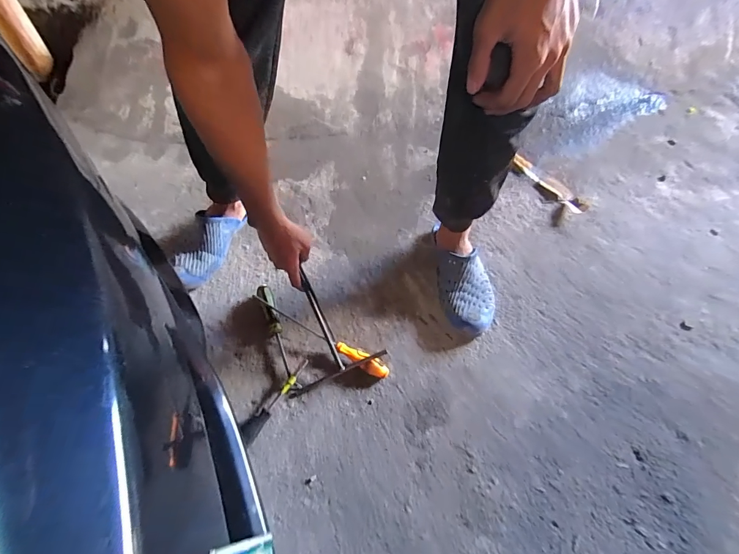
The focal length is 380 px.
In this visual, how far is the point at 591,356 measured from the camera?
74.2 cm

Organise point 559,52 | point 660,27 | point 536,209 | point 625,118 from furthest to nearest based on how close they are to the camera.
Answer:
point 660,27
point 625,118
point 536,209
point 559,52

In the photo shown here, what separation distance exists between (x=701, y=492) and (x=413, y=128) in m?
0.974

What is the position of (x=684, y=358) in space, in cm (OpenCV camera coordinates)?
(62.4, 16.2, 74.9)

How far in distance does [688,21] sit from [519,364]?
55.62 inches

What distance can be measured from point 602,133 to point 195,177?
113.2 centimetres

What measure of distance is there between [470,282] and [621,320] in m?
0.329

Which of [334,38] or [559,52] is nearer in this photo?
[559,52]

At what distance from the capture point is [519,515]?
597 mm

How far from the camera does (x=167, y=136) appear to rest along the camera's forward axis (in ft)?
3.289

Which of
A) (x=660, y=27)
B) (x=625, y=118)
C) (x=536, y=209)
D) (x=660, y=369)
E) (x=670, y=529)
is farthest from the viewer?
(x=660, y=27)

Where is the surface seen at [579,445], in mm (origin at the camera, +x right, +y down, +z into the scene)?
(358, 287, 644)

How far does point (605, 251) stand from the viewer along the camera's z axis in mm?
871

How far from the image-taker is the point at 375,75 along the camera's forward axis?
1.110 meters

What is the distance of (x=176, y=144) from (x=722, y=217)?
1382mm

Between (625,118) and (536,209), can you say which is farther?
(625,118)

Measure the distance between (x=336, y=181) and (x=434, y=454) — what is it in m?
0.654

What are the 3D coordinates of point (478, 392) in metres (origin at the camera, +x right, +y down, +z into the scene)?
(0.199, 0.211, 0.689)

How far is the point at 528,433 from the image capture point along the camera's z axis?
2.131ft

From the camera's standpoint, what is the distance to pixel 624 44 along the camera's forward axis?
1225mm

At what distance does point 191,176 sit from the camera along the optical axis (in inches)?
37.17

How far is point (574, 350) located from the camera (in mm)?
743

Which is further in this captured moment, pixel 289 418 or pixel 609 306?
pixel 609 306
